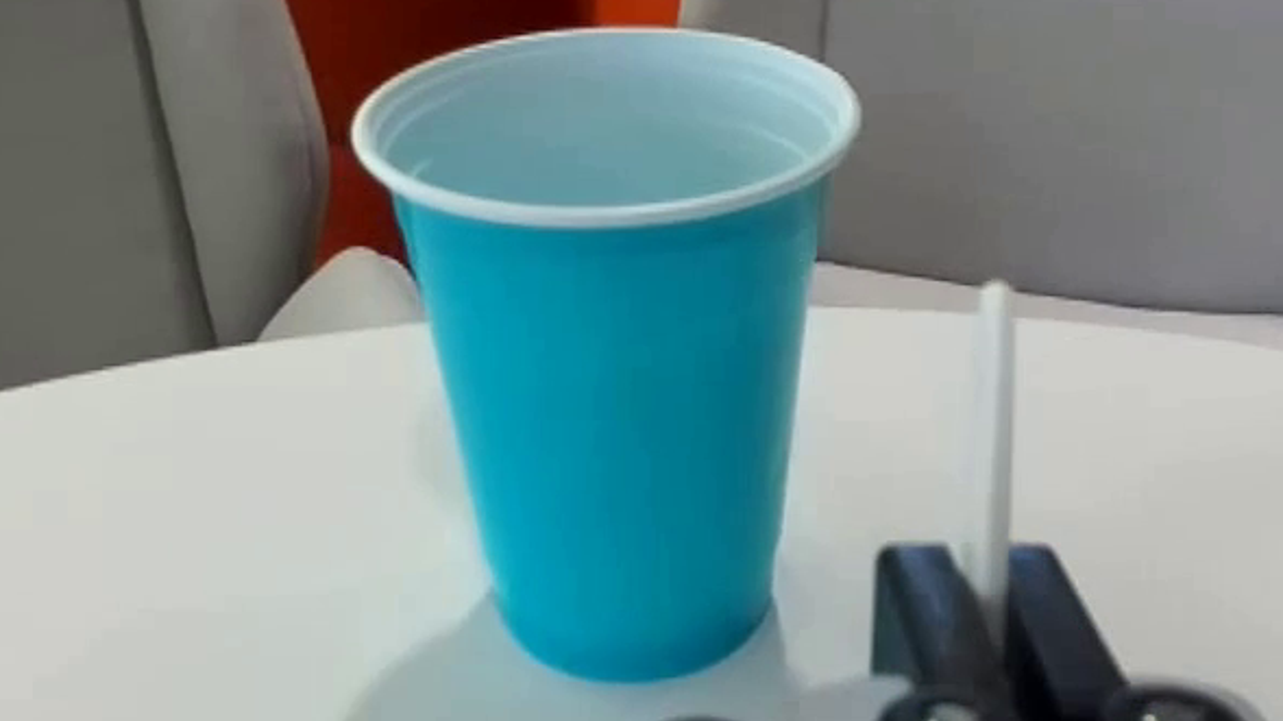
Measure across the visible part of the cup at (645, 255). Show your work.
Physical size: about 13.2 cm
Endpoints: (575, 31), (760, 619)
Size in the image = sqrt((760 - 575)^2 + (619 - 31)^2) = 616 px
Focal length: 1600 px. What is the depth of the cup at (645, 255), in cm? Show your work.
Depth = focal length * physical size / size in the image = 1600 * 13.2 / 616 = 34.3 cm
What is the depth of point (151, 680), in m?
0.349
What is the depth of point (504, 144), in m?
0.333
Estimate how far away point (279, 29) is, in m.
0.923
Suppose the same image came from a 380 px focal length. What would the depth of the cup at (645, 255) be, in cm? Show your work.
Depth = focal length * physical size / size in the image = 380 * 13.2 / 616 = 8.1 cm
